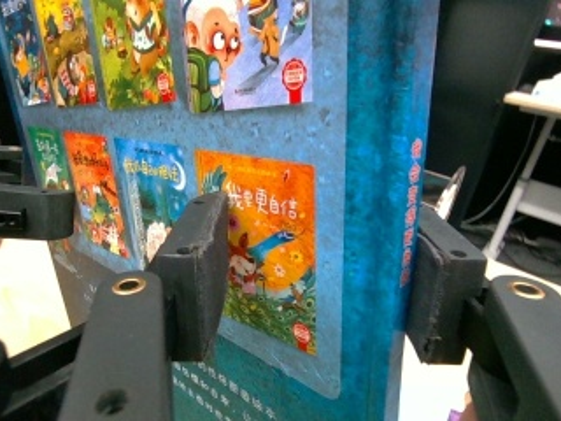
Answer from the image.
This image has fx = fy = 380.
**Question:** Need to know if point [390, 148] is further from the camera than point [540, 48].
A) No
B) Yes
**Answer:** A

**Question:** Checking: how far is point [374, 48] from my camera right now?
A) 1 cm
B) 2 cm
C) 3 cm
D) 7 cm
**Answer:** D

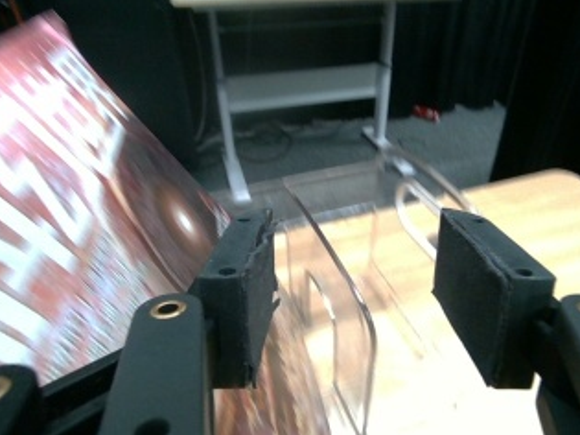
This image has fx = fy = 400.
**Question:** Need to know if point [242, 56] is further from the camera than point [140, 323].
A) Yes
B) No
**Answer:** A

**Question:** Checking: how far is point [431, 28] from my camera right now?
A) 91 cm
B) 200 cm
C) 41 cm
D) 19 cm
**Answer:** B

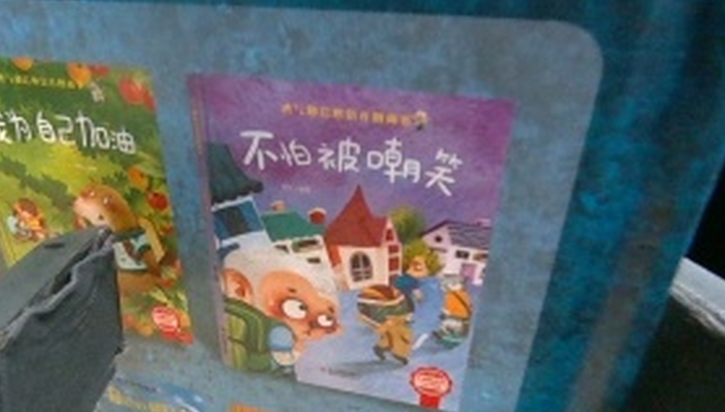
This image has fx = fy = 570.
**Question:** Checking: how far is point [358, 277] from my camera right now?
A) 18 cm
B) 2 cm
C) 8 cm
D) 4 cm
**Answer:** C

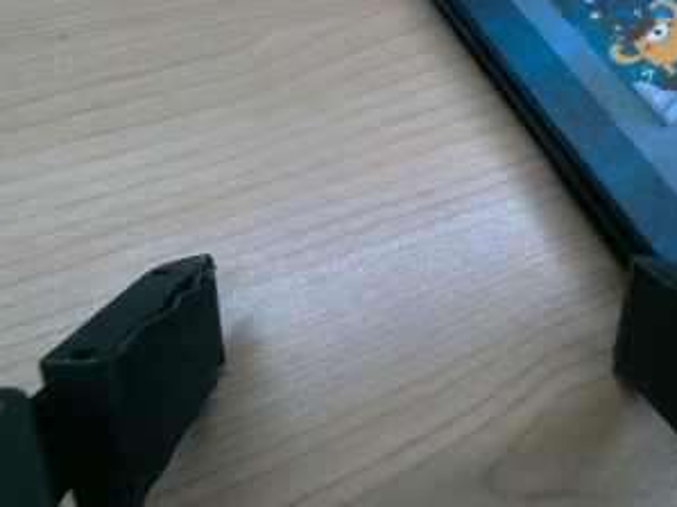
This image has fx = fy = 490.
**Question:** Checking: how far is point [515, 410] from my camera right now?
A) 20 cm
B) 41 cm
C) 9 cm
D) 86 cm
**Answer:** C

